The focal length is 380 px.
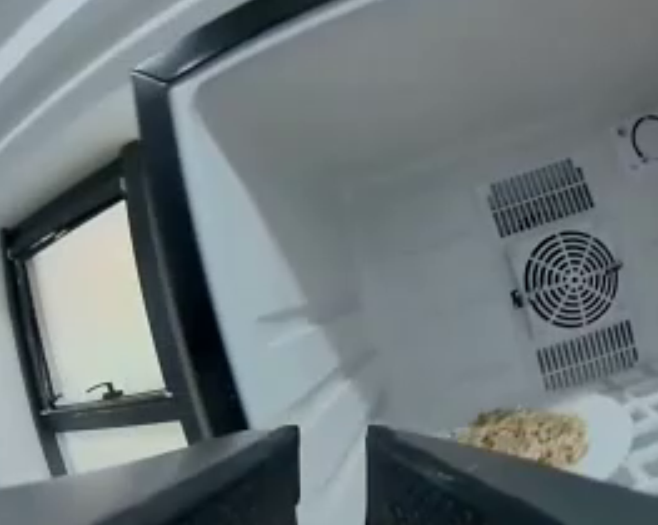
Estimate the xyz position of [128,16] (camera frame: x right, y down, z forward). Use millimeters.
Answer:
(-581, -703, 892)

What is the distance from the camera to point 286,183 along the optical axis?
0.724 feet

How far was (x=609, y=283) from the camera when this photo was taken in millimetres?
277

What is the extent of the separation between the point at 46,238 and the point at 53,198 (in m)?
0.170

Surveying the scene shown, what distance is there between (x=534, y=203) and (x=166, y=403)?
47.55 inches

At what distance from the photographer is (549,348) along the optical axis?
29.3 centimetres

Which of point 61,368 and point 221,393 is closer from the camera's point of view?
point 221,393

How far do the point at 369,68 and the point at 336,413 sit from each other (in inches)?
7.11

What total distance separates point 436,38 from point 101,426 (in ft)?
5.318

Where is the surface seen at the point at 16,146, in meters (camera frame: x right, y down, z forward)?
(-1.087, -0.392, 1.061)

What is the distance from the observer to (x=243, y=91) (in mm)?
158

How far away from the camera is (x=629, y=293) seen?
272mm

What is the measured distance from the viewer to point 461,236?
1.036ft

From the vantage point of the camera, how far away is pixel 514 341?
0.991ft

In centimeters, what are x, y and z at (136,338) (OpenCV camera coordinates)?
(-67.6, 27.2, 124.1)

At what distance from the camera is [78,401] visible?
1.367m

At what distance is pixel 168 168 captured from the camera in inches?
6.06

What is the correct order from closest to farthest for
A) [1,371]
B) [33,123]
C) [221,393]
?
[221,393] → [33,123] → [1,371]

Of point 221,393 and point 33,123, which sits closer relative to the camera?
point 221,393

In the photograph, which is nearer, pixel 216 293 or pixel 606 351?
pixel 216 293

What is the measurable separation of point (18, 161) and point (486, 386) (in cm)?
147.4

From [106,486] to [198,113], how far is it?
0.478ft

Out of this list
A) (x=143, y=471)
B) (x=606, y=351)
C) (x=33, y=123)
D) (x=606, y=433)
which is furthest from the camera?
(x=33, y=123)
